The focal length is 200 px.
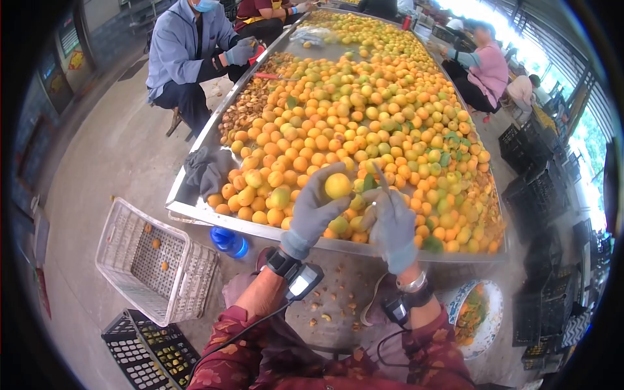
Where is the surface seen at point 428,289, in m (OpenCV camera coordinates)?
(0.188, 0.169, 0.263)

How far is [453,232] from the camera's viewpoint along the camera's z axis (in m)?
0.450

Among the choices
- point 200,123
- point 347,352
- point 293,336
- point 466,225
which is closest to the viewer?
point 293,336

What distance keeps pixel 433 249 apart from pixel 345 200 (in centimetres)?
29.4

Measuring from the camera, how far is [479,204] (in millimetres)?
481

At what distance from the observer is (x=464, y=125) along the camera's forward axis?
53.0cm

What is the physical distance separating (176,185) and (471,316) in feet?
3.403

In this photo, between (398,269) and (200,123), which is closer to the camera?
(398,269)

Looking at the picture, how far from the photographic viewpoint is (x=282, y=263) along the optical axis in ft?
0.936

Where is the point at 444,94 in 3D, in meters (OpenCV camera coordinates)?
(0.538, -0.393, 0.642)

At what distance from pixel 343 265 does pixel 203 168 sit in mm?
652

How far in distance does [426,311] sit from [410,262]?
10.4cm

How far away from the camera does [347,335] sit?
2.153 feet

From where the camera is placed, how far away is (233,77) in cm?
98.6

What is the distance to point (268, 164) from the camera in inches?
19.80

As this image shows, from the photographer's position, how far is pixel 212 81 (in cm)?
136.9

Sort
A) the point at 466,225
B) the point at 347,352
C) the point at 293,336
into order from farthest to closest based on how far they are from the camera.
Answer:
1. the point at 347,352
2. the point at 466,225
3. the point at 293,336

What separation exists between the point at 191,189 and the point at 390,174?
0.538 meters

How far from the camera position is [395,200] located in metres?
0.273

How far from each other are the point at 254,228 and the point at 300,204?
0.154m

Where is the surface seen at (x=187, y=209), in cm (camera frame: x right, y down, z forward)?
(-30.9, 5.1, 40.7)

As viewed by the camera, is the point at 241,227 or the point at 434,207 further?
the point at 434,207

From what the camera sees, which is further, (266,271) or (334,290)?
(334,290)
